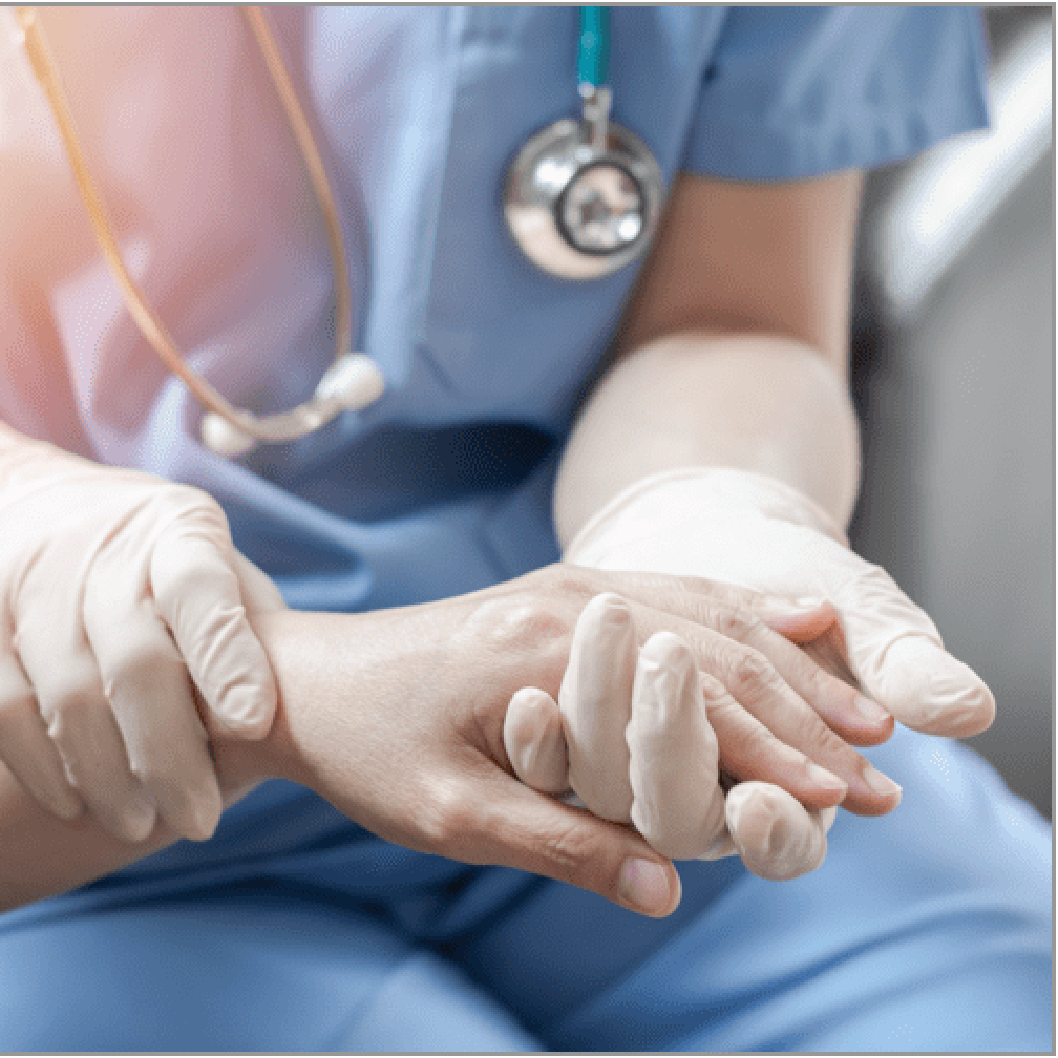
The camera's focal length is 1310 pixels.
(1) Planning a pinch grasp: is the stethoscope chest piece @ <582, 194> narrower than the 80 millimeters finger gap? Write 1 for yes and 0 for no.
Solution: 1
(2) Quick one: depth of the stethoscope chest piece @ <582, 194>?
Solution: 389 millimeters
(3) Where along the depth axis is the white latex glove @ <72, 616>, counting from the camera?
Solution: 368 millimeters
